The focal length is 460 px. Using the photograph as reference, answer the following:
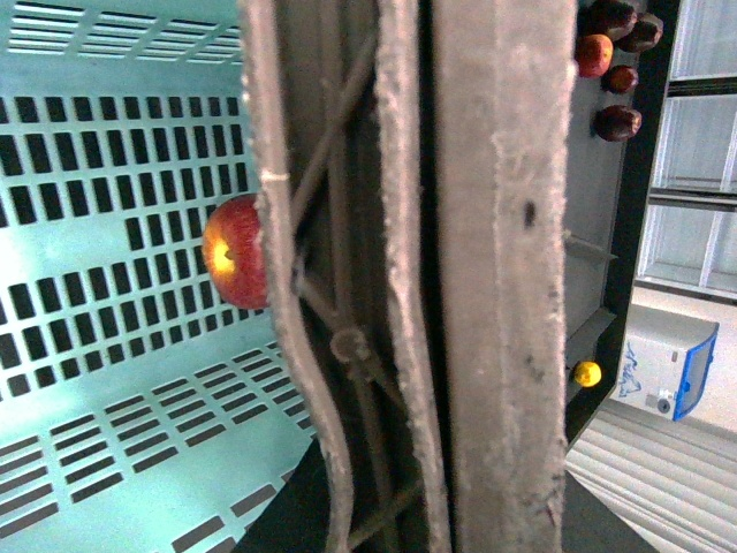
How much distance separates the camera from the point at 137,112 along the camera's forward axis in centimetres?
27.0

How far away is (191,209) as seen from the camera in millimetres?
306

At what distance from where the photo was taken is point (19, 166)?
0.792 ft

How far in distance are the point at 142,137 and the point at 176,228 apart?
2.34 inches

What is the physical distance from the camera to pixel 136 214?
0.28 m

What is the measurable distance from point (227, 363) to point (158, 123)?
0.555 ft

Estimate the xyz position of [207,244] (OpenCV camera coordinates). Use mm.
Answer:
(-97, -23, 276)

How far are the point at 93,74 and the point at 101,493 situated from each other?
224 mm

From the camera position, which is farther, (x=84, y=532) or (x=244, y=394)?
(x=244, y=394)

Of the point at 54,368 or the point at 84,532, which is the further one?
the point at 54,368

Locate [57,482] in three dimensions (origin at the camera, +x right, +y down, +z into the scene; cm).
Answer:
(-16.5, 10.6, 24.1)

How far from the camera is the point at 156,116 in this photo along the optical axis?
27.7cm

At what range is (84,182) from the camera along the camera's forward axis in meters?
0.26

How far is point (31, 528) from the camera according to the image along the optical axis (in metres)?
0.22

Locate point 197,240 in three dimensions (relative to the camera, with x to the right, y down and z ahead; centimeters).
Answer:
(-11.6, -2.9, 31.2)

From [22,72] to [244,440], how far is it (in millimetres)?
227

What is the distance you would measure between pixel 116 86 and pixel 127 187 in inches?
2.23

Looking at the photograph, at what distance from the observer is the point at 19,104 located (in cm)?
23.3

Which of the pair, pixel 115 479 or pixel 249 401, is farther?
pixel 249 401

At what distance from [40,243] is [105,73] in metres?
0.10

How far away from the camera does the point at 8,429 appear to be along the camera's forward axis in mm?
262
